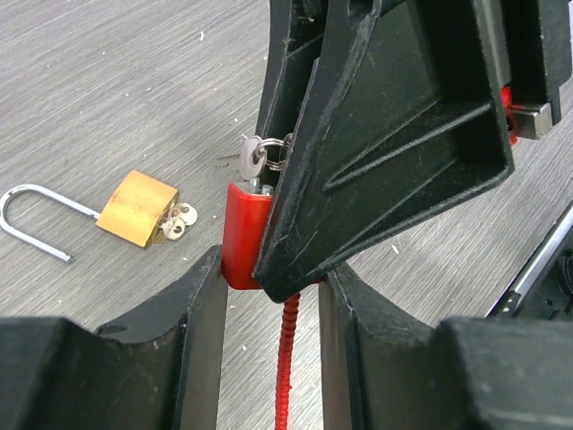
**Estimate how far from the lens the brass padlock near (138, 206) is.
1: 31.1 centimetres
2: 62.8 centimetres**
1

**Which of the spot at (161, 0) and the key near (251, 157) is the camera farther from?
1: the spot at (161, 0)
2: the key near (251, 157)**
1

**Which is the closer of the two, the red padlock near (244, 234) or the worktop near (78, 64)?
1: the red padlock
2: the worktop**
1

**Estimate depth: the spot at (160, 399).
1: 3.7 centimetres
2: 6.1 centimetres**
2

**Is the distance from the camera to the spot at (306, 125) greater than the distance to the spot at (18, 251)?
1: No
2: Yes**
1

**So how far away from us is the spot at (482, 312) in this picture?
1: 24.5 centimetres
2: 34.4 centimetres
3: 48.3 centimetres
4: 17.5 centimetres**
2

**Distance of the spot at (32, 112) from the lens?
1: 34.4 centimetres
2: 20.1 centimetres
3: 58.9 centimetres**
1

